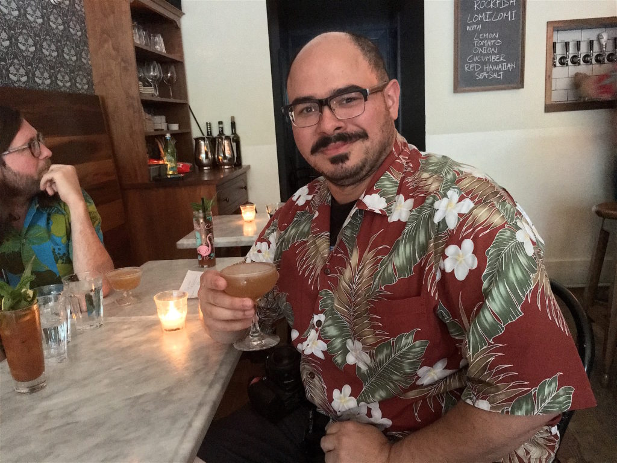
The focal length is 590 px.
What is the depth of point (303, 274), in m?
0.967
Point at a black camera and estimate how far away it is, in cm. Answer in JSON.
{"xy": [278, 384], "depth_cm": 103.2}
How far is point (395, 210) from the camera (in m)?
0.882
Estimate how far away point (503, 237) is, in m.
0.773
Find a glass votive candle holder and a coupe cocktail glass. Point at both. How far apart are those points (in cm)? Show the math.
Glass votive candle holder: at (172, 308), depth ≈ 97.7 cm
Coupe cocktail glass: at (254, 290), depth ≈ 92.5 cm
Difference in the image plane ≈ 14.6 cm
Depth difference = 97.7 − 92.5 = 5.2 cm
Total distance = √(difference in the image plane² + depth difference²) = √(14.6² + 5.2²) = 15.5 cm
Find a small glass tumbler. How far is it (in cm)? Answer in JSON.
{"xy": [53, 326], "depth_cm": 88.1}
